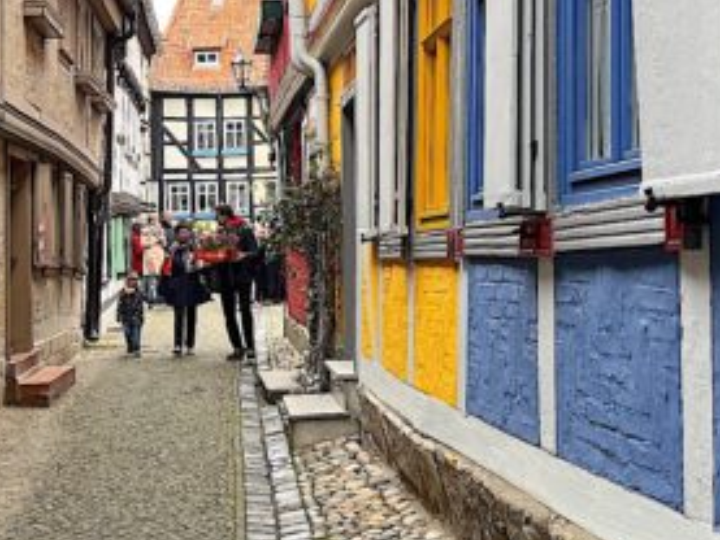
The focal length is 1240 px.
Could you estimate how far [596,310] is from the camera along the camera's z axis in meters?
3.60

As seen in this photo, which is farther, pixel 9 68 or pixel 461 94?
pixel 9 68

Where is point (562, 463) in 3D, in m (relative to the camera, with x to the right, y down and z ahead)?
(0.62, 0.59, 3.85)

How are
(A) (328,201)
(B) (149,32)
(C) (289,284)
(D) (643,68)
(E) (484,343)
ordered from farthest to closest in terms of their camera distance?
(B) (149,32), (C) (289,284), (A) (328,201), (E) (484,343), (D) (643,68)

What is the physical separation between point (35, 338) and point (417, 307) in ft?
20.5

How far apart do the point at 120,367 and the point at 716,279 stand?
448 inches

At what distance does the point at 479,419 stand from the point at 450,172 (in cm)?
113

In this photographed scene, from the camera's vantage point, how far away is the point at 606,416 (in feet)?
11.5

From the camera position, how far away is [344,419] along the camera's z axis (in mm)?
7906

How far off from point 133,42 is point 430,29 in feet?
85.5

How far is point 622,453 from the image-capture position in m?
3.36

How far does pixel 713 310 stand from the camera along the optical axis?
279cm

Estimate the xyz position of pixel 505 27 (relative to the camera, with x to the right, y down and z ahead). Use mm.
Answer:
(490, -820, 4140)

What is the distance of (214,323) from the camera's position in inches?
854

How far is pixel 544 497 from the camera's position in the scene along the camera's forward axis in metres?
4.03

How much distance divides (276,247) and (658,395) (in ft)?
24.1

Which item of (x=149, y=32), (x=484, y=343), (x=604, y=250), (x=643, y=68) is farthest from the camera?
(x=149, y=32)

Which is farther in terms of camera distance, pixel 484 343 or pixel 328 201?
pixel 328 201

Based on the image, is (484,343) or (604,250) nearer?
(604,250)

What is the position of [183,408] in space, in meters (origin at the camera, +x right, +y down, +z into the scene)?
(-1.44, 1.12, 10.16)

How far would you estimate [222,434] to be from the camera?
350 inches

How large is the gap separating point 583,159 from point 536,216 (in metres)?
0.33

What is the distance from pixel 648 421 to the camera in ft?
10.5
